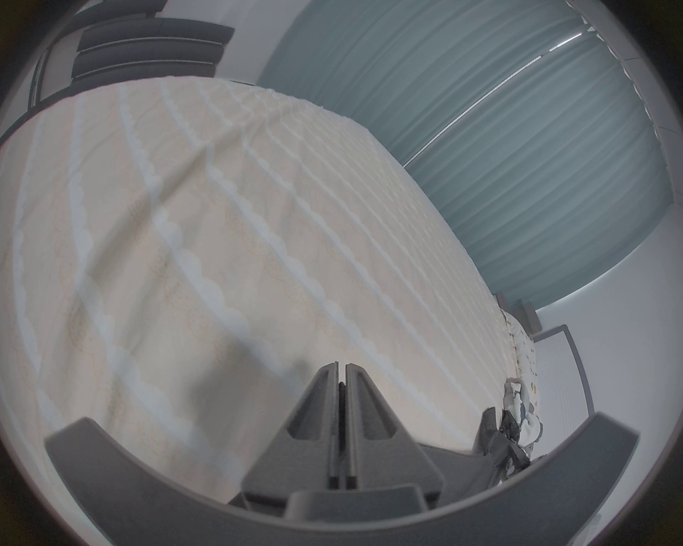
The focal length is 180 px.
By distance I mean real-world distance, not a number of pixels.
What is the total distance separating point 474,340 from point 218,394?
1.834 ft

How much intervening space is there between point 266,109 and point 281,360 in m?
0.474

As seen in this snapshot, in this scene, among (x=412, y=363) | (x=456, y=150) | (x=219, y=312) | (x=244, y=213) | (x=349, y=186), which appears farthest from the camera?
(x=456, y=150)

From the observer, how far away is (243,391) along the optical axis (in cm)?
10.4

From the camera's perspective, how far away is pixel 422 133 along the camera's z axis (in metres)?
0.993

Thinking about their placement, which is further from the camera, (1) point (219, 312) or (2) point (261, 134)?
(2) point (261, 134)

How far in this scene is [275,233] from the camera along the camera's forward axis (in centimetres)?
18.1

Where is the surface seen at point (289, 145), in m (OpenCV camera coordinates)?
(-0.093, -0.231, 0.286)

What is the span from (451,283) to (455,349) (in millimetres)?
214

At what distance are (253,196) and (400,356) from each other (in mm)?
258

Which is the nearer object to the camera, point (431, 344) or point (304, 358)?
point (304, 358)

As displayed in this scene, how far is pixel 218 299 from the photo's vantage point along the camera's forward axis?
0.122 metres

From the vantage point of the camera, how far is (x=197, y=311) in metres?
0.108

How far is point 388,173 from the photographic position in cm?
61.3

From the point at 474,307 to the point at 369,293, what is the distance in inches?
21.36

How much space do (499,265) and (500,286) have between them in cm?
21.1

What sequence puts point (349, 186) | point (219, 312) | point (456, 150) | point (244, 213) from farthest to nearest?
point (456, 150), point (349, 186), point (244, 213), point (219, 312)

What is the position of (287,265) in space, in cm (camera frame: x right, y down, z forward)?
(-5.1, -0.8, 17.4)

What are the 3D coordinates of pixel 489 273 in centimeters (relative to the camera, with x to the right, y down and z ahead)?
(123.6, -0.3, 127.7)

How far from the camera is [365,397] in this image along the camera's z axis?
6.3 centimetres

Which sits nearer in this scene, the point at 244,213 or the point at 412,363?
the point at 244,213

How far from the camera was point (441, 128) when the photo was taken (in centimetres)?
92.3

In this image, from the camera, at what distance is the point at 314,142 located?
0.358m
